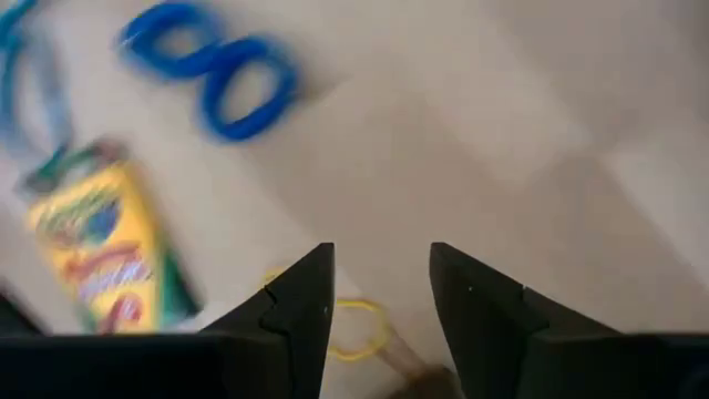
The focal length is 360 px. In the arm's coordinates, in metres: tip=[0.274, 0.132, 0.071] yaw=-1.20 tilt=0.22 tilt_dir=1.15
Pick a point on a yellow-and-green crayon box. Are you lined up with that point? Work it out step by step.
Yellow-and-green crayon box: at (92, 221)
Where the gripper would land: (398, 201)
Gap right in the picture ≈ -0.175 m
Gap up in the picture ≈ -0.016 m
Picture right, in the arm's axes = (cos(yaw), sin(yaw)) = (cos(-1.20), sin(-1.20)) = (0.362, -0.932)
Picture up, in the arm's axes = (-sin(yaw), cos(yaw)) = (0.932, 0.362)
Move = gap right * picture right + gap up * picture up = -0.175 * (0.362, -0.932) + (-0.016) * (0.932, 0.362) = (-0.078, 0.157) m
Target = tip + move = (0.274, 0.132) + (-0.078, 0.157) = (0.196, 0.289) m
Distance to move = sqrt((-0.078)^2 + 0.157^2) = 0.175 m
Lined up (within 0.02 m)? 0.175 >= 0.02, so no
